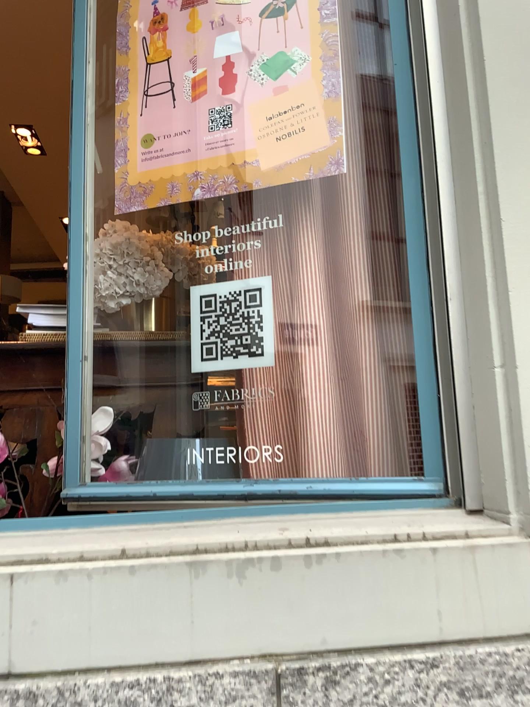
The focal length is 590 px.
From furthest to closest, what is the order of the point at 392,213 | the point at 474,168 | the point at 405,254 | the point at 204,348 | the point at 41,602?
the point at 392,213 → the point at 204,348 → the point at 405,254 → the point at 474,168 → the point at 41,602

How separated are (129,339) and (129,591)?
98 cm

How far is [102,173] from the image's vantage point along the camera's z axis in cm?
165

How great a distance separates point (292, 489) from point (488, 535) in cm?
38

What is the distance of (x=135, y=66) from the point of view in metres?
1.55

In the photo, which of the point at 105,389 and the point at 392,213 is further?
the point at 105,389

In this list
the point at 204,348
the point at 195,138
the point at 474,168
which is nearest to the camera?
the point at 474,168

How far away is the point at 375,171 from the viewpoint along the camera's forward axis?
1564mm

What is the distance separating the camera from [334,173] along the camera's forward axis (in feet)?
4.74

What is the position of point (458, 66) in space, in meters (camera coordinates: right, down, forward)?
(0.36, -0.52, 1.10)

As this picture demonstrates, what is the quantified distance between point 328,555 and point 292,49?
115 centimetres

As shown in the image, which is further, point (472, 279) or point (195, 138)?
point (195, 138)

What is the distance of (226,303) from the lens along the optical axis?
53.9 inches

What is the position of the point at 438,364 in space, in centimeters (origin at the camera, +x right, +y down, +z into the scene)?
(33, 4, 112)

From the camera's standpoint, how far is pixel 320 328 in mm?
1390

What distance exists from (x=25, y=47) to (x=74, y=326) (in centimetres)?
259

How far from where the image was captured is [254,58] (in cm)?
144

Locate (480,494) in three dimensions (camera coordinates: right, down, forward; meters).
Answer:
(0.38, 0.26, 1.03)

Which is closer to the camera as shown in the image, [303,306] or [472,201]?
[472,201]

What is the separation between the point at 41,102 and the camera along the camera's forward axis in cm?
390

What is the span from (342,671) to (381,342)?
2.58ft

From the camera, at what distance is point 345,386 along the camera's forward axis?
1.42 metres

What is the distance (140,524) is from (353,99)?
1.20m
